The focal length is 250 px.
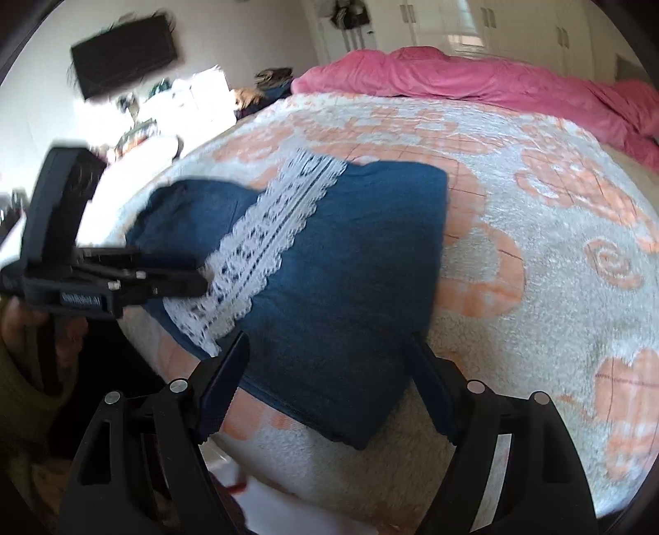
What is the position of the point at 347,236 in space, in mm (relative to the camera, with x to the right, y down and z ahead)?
(14, -24, 179)

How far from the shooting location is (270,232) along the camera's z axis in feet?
0.652

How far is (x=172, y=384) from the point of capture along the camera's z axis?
0.069 metres

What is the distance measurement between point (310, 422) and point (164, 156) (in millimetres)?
1544

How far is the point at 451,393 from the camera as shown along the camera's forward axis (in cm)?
6.9

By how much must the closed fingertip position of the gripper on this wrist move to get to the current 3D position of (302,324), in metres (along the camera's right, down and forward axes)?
(-0.016, -0.006, 0.015)

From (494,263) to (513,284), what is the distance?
0.022 meters

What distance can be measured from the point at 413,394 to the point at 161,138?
62.94 inches

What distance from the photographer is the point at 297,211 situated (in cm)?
20.7

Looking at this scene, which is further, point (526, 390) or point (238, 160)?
point (238, 160)

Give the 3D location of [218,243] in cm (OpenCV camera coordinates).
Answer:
(-9.8, -2.5, 21.1)

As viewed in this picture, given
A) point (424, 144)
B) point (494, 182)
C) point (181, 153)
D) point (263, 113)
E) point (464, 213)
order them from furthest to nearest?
point (181, 153), point (263, 113), point (424, 144), point (494, 182), point (464, 213)

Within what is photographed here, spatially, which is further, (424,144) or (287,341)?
(424,144)

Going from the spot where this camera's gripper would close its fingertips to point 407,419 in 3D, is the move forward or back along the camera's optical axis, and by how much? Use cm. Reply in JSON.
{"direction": "back", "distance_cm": 2.5}

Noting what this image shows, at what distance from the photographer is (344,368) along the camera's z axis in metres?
0.122

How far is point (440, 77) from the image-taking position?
0.548 metres

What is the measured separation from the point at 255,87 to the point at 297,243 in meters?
2.484

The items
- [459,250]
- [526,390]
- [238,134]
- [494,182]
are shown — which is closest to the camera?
[526,390]

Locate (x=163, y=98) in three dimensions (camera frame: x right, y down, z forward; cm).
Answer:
(-98.6, -103.8, 100.9)

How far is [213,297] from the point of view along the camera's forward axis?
168 millimetres

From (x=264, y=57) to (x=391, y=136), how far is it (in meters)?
2.553

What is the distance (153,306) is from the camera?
180 mm

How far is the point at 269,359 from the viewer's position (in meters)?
0.134

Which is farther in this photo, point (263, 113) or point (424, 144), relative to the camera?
point (263, 113)

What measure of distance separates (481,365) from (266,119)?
79.7 cm

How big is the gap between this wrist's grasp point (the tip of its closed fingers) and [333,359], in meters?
0.010

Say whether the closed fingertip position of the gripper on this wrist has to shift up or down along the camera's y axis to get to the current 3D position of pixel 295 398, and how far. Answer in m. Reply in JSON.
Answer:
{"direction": "down", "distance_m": 0.029}
